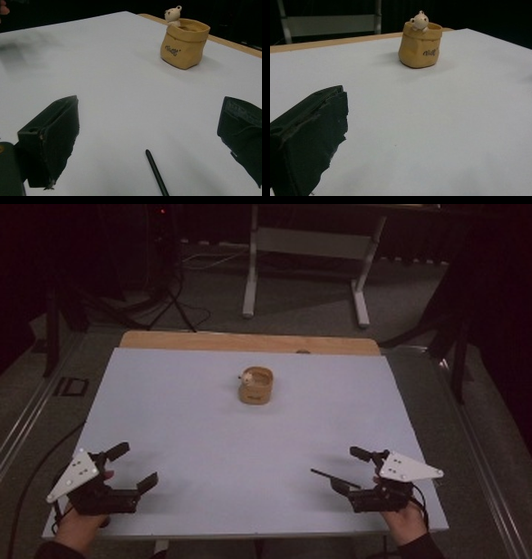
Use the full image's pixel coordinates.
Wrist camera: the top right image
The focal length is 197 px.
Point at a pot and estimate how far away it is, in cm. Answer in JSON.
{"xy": [421, 46], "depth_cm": 36.8}
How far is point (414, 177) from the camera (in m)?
0.182
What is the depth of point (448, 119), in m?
0.265
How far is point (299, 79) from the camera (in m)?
0.302
